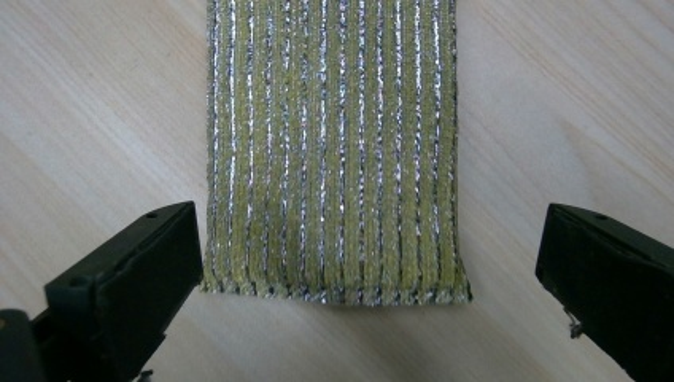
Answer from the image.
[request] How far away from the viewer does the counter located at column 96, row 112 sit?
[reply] 13.4cm.
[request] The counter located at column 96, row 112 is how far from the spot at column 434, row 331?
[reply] 15.5cm.
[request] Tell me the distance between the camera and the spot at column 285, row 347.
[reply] 13.0cm.
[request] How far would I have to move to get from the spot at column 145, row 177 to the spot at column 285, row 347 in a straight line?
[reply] 8.4cm.
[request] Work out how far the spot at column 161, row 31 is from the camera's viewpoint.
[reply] 13.4cm.
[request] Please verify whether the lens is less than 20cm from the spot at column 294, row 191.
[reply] Yes.
